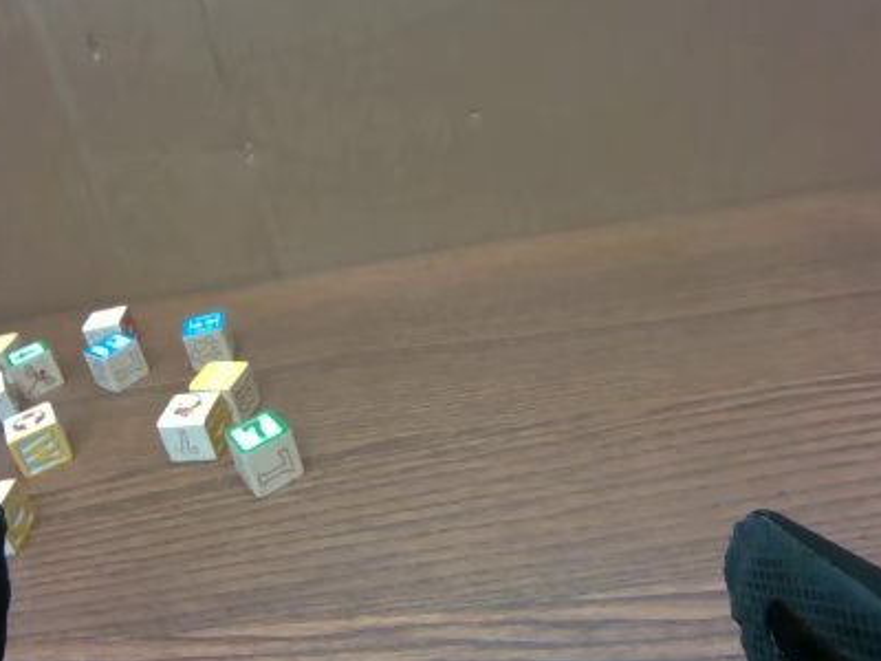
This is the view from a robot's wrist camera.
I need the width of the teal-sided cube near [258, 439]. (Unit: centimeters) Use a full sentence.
In reality, the teal-sided cube near [258, 439] is 3.3 centimeters wide.
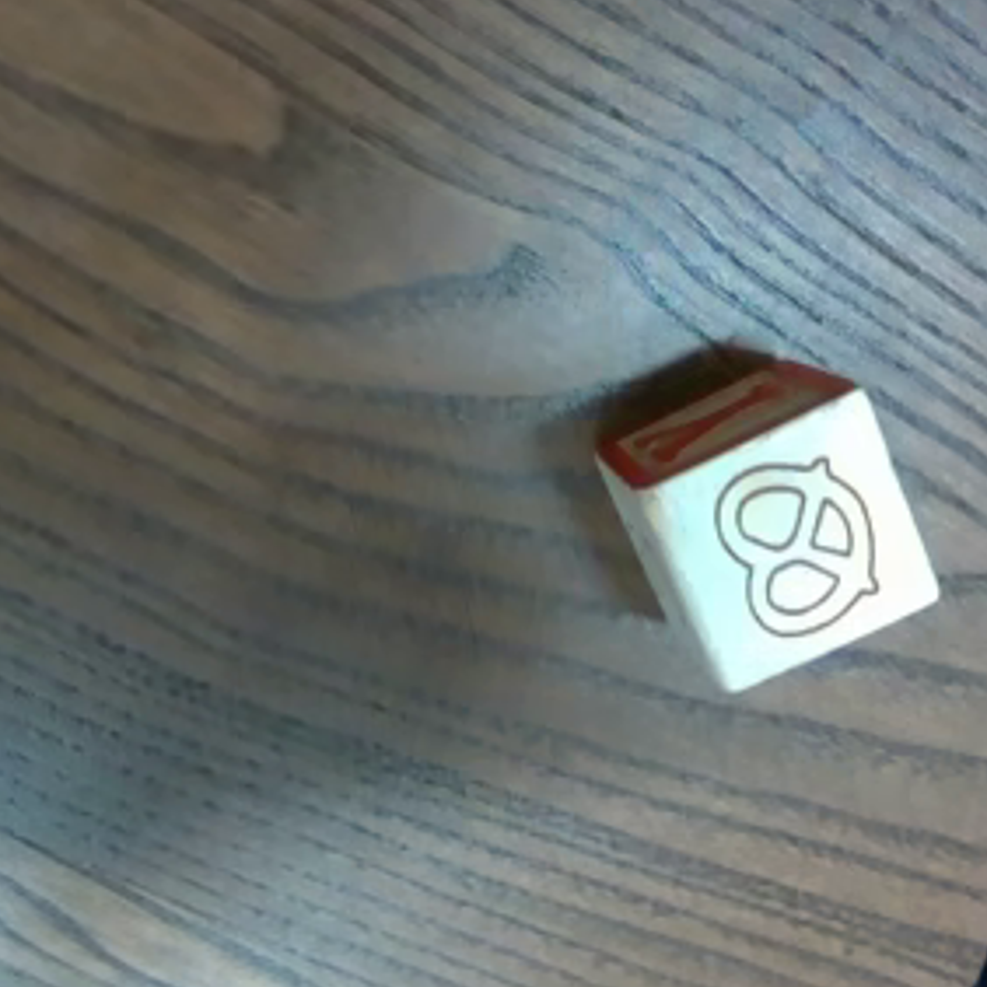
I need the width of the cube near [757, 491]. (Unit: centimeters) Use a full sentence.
In reality, the cube near [757, 491] is 3.1 centimeters wide.
